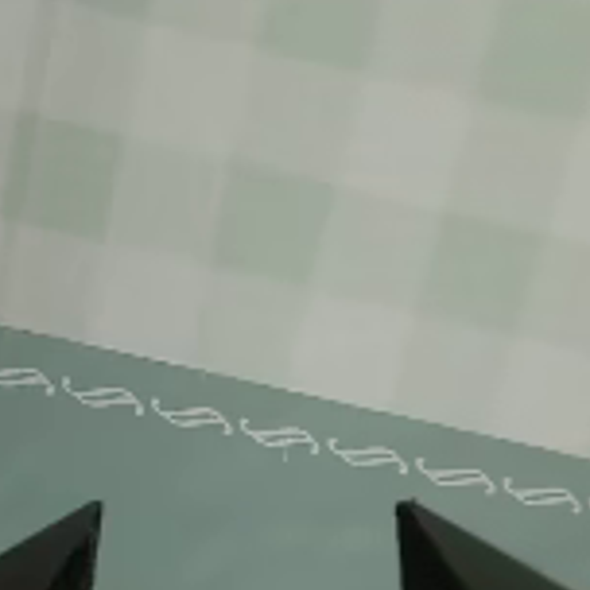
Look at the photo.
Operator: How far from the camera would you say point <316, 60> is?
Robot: 0.326 m
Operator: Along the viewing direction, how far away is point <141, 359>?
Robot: 0.343 m
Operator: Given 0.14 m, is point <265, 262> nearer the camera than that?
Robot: Nope
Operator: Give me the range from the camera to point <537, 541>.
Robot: 0.359 m
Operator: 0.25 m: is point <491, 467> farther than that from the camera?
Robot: Yep
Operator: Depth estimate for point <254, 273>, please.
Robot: 0.338 m
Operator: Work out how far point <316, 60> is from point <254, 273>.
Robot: 0.080 m
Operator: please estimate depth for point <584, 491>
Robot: 0.356 m
